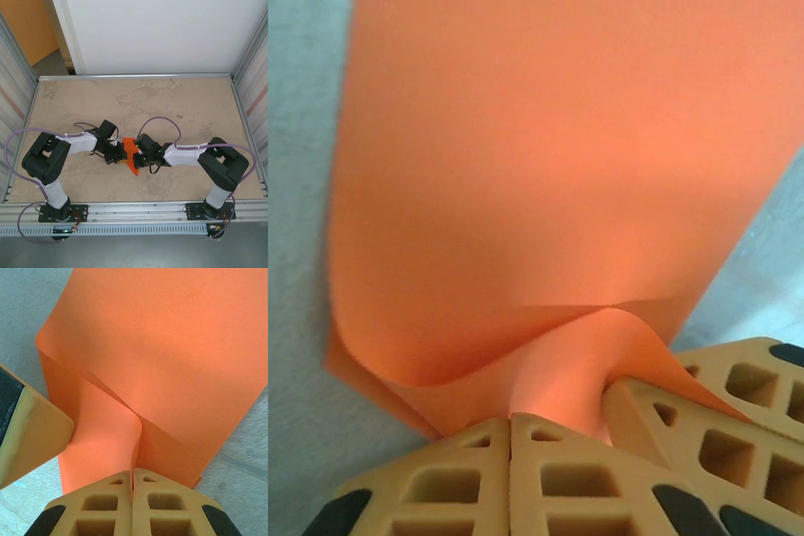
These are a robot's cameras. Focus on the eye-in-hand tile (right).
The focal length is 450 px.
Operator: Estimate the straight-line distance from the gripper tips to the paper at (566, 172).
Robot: 5.6 cm
